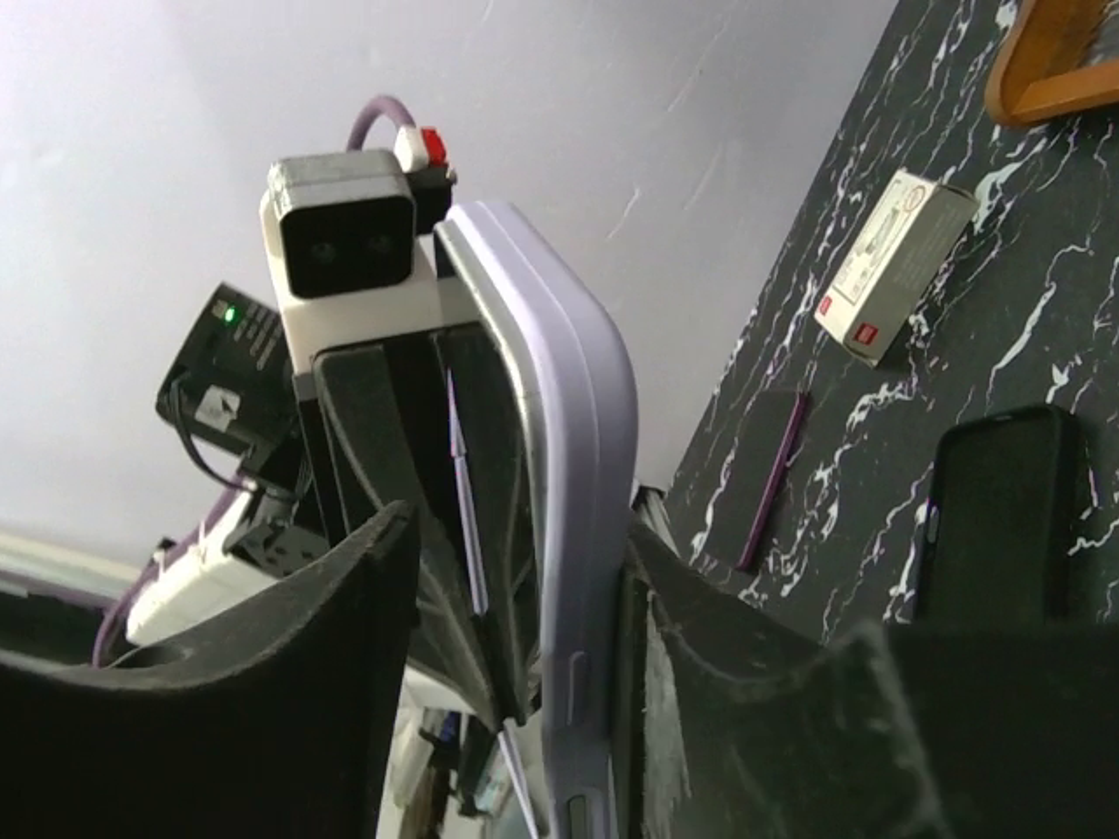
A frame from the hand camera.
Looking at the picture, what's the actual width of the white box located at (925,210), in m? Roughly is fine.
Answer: 0.06 m
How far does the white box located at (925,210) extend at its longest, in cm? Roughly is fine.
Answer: 11 cm
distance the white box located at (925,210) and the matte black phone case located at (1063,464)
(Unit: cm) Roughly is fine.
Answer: 19 cm
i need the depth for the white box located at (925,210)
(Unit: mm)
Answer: 452 mm
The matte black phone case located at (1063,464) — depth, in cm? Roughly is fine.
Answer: 33 cm
